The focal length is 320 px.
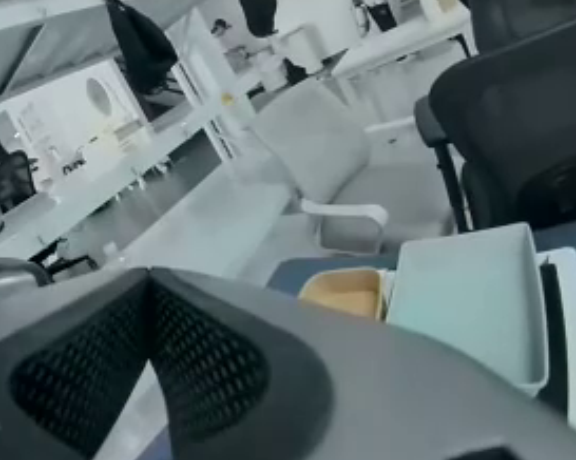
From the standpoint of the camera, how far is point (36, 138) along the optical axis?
3.456m

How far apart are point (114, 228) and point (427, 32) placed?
3.073 meters

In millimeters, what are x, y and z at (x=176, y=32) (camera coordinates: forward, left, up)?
(1409, 543, 1043)

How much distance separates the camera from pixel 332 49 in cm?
419.3

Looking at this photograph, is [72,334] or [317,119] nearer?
[72,334]

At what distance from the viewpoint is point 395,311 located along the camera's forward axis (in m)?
0.418

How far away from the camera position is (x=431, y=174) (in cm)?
120.5

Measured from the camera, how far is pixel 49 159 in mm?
3629

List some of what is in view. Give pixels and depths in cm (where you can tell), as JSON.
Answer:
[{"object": "tan square dish", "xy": [344, 296], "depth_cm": 51.5}, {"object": "pale green square pan", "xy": [471, 300]}]

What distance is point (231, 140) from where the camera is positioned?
178.8cm

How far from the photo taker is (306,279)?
28.39 inches

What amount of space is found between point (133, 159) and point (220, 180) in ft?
2.992

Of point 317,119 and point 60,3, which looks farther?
point 317,119

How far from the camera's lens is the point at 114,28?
1.853 ft

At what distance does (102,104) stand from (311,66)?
2.966m

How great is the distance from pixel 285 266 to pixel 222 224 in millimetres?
430

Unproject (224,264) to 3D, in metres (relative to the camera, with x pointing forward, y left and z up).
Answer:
(0.917, 0.170, -0.100)

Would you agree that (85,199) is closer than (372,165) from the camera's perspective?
Yes
